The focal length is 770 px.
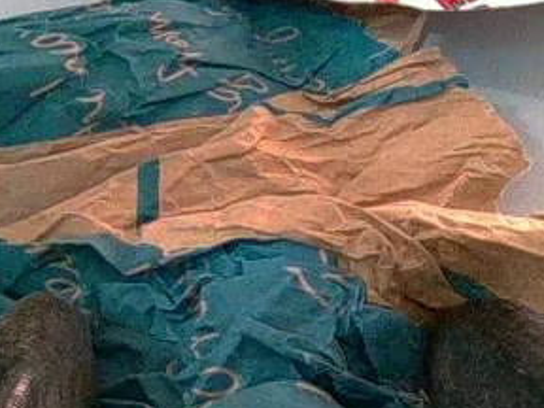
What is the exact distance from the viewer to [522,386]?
77 millimetres

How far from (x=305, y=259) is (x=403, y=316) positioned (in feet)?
0.049

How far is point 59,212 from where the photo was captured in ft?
0.390

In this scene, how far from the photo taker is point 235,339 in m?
0.093

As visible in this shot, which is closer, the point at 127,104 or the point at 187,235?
the point at 187,235

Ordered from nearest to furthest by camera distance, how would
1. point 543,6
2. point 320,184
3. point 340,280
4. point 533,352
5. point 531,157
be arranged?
point 533,352 < point 340,280 < point 320,184 < point 531,157 < point 543,6

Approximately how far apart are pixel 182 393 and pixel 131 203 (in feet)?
0.129

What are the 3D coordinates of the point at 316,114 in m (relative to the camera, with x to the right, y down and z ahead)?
(0.008, -0.016, 0.143)

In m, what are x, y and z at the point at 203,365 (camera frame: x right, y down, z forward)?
(-0.008, 0.020, 0.092)

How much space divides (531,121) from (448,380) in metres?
0.085

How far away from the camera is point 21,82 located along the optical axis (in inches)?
5.31

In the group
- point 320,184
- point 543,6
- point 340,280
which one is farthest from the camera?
point 543,6

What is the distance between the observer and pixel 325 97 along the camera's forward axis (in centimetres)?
14.7

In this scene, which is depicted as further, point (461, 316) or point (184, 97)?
point (184, 97)

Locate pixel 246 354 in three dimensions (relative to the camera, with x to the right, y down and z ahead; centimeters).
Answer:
(-0.3, 1.8, 9.2)

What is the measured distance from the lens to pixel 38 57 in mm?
139

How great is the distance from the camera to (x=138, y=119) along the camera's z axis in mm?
136

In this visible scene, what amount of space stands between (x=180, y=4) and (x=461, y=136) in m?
0.064

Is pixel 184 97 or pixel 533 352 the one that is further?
pixel 184 97

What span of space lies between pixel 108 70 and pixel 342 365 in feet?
0.249

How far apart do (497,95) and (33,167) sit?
97 millimetres

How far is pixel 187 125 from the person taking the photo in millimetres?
135

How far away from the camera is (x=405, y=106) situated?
144 mm
